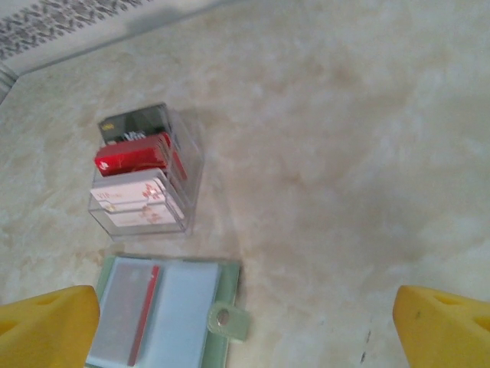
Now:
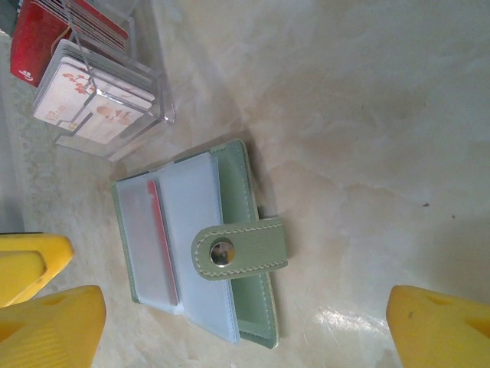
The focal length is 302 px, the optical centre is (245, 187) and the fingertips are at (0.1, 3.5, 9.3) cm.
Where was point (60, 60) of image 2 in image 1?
[152, 178]
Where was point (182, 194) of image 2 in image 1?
[184, 282]
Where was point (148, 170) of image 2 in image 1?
[150, 258]
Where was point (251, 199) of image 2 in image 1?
[233, 298]
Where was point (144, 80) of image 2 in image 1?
[181, 205]
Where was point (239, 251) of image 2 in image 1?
[230, 321]
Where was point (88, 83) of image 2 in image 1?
[155, 194]
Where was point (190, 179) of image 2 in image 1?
[195, 275]
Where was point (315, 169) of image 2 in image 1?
[273, 293]
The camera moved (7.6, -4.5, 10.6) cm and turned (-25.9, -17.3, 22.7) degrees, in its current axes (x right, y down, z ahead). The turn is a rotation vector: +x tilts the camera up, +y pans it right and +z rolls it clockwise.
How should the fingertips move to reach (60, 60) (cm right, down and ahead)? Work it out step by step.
In image 1: (152, 178)
Lens distortion: small
With the camera's turn undone = (152, 178) rotated by (25.9, 17.3, -22.7) degrees = (216, 59)
Shift in x = 216 − 60 = 156 px
Pixels from centre = 216 − 245 = -29 px
Depth = (focal length × move right − pixels from centre × move ahead) / shift = (302 × 7.6 − (-29) × 10.6) / 156 = (2295.2 − (-307.4)) / 156 = 2602.6 / 156 = 16.7 cm
Right of the camera ≈ -10.4 cm
Down from the camera ≈ -7.1 cm
From the fingertips = (right, down, depth) − fingertips = (-10.4, -7.1, 16.7) − (0.1, 3.5, 9.3) = (-10.5, -10.6, 7.4) cm
Is that point where the fingertips would close? no
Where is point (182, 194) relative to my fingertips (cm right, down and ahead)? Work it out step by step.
In image 1: (184, 282)
Lens distortion: small
With the camera's turn undone = (184, 282) rotated by (25.9, 17.3, -22.7) degrees = (289, 142)
Shift in x = 289 − 182 = 107 px
Pixels from centre = 289 − 245 = 44 px
Depth = (focal length × move right − pixels from centre × move ahead) / shift = (302 × 7.6 − 44 × 10.6) / 107 = (2295.2 − 466.4) / 107 = 1828.8 / 107 = 17.1 cm
Right of the camera = (x − centre x) × depth / focal length = (182 − 245) × 17.1 / 302 = -3.6 cm
Down from the camera = (y − centre y) × depth / focal length = (194 − 187) × 17.1 / 302 = 0.4 cm
From the fingertips = (right, down, depth) − fingertips = (-3.6, 0.4, 17.1) − (0.1, 3.5, 9.3) = (-3.7, -3.1, 7.8) cm
Is that point where the fingertips would close? no
